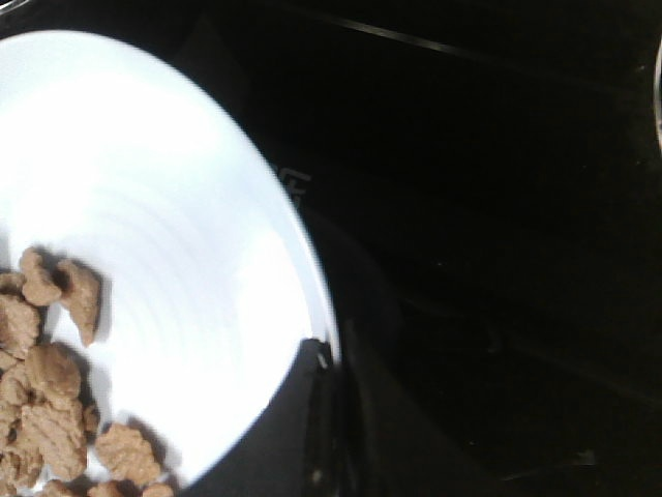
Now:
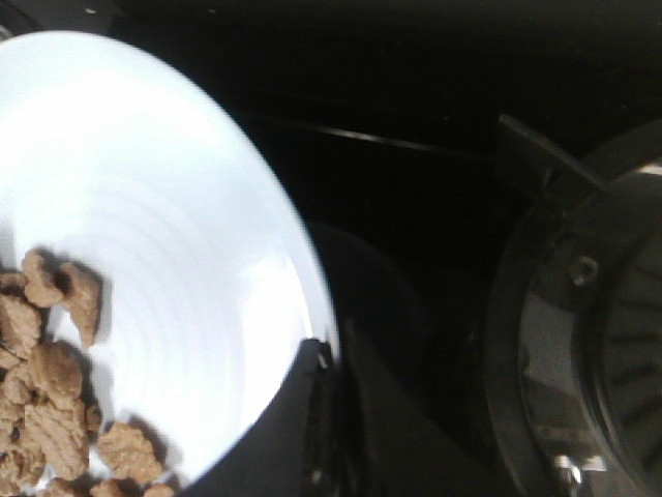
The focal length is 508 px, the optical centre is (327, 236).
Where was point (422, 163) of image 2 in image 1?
out of view
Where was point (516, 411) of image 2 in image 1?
out of view
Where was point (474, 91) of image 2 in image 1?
out of view
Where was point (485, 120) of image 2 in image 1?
out of view
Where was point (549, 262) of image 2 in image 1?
out of view
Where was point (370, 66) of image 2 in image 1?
out of view
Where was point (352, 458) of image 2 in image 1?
on the gripper
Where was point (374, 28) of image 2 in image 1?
out of view
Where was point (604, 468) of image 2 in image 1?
out of view
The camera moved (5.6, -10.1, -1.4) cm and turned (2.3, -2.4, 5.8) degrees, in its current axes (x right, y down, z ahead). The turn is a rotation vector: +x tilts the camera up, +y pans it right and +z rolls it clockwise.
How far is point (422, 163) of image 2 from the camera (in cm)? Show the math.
In image 1: out of view, so can't triangulate
Depth by eye ≈ 22.0 cm
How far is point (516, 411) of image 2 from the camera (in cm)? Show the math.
In image 1: out of view, so can't triangulate
Depth by eye ≈ 18.0 cm
